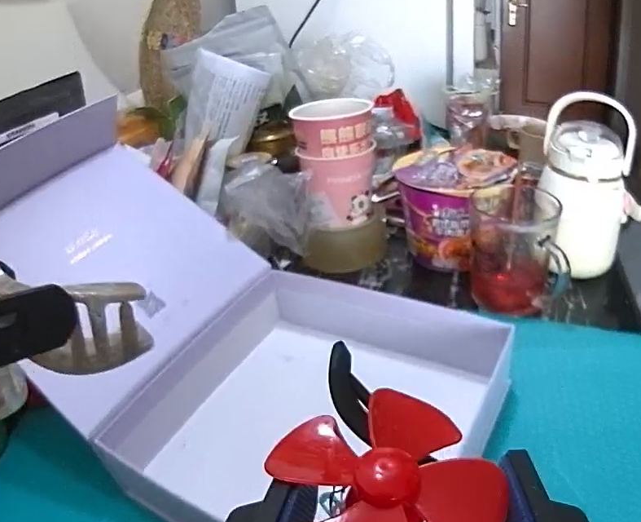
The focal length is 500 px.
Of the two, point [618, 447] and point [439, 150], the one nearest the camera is point [618, 447].
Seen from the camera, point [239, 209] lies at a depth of 47.7 centimeters.
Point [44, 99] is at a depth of 43.2 centimeters.
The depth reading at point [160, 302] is 38.4 centimeters.
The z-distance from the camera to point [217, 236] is 44.9 centimeters.
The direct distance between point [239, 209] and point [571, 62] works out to 368.2 centimeters.
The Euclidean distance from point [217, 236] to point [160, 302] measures 9.0 centimeters.
